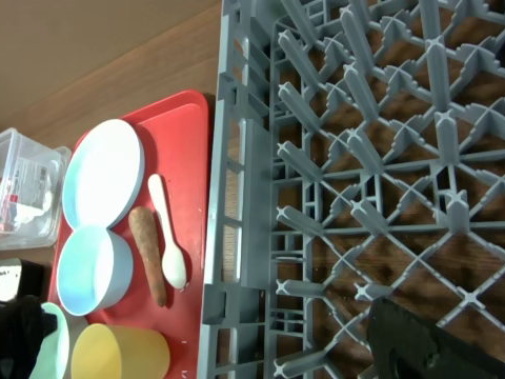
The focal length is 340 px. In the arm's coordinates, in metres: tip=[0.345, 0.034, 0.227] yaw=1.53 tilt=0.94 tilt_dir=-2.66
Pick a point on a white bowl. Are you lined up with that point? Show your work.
White bowl: at (95, 273)
Going straight down, the gripper lands at: (367, 313)
Gap right in the picture ≈ -0.358 m
Gap up in the picture ≈ 0.051 m
Picture right, in the arm's axes = (cos(yaw), sin(yaw)) = (cos(1.53), sin(1.53)) = (0.041, 0.999)
Picture up, in the arm's axes = (-sin(yaw), cos(yaw)) = (-0.999, 0.041)
Move = gap right * picture right + gap up * picture up = -0.358 * (0.041, 0.999) + 0.051 * (-0.999, 0.041) = (-0.066, -0.356) m
Goal = tip + move = (0.345, 0.034) + (-0.066, -0.356) = (0.279, -0.322) m
Distance to move = sqrt((-0.066)^2 + (-0.356)^2) = 0.362 m
Lined up (within 0.02 m)? 0.362 >= 0.02, so no
